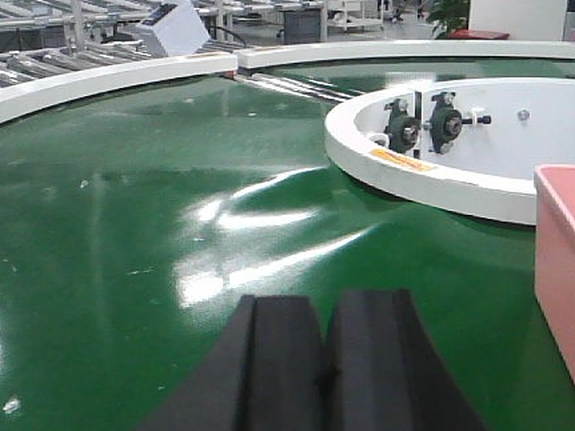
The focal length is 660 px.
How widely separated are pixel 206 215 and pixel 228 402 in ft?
1.867

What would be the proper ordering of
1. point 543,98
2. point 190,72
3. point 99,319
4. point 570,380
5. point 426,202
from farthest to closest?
point 190,72 → point 543,98 → point 426,202 → point 99,319 → point 570,380

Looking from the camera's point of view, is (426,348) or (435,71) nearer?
(426,348)

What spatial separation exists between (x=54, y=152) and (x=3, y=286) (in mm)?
363

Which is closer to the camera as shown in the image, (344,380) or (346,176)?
(344,380)

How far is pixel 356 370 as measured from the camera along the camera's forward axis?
0.317 feet

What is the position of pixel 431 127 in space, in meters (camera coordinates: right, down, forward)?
(0.236, -0.144, 1.063)

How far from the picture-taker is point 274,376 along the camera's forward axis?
0.326 feet

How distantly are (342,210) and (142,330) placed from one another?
265 mm

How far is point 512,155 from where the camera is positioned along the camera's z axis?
1.127 m

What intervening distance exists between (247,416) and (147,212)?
590 mm

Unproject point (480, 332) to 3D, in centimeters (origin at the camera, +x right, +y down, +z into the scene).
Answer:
(13.3, 8.0, 45.4)

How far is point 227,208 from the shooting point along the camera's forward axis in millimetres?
669

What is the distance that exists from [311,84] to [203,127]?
1.161 feet

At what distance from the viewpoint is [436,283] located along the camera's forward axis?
0.520 metres

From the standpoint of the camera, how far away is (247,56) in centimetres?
141.0

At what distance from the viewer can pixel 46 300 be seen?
1.660ft

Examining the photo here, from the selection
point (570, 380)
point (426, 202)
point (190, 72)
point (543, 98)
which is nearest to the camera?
point (570, 380)

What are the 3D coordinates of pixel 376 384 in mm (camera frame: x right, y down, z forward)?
(13, 24, 94)

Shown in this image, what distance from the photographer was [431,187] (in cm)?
64.8

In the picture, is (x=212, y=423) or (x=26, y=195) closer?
(x=212, y=423)

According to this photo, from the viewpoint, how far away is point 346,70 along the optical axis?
1.390m

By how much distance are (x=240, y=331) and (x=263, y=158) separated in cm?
72.5
